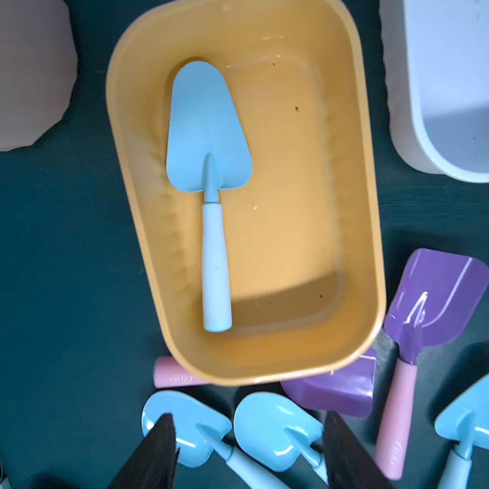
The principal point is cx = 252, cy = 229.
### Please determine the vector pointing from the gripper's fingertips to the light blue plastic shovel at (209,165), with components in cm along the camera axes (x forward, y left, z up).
(14.9, 3.5, 11.4)

